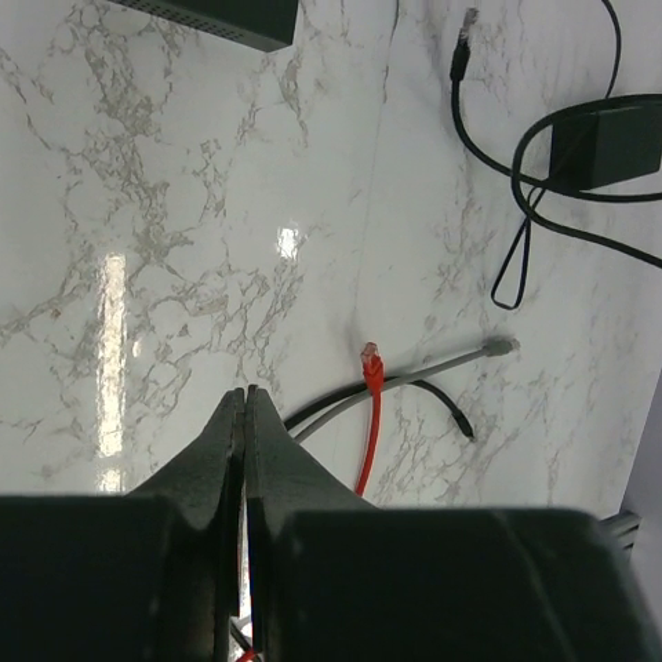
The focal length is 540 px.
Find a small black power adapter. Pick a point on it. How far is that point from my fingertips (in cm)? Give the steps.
Where the fingertips would meet: pixel (244, 401), depth: about 14.9 cm
Small black power adapter: pixel (603, 148), depth: about 42.2 cm
Forward = object depth - fingertip depth = 42.2 - 14.9 = 27.3 cm
Right of the fingertips: about 28.0 cm
Down from the fingertips: about -16.5 cm
Distance = sqrt(forward^2 + right^2 + down^2) = sqrt(27.3^2 + 28.0^2 + (-16.5)^2) = 42.4 cm
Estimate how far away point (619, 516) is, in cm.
73.9
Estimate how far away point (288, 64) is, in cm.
30.9
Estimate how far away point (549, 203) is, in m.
0.465
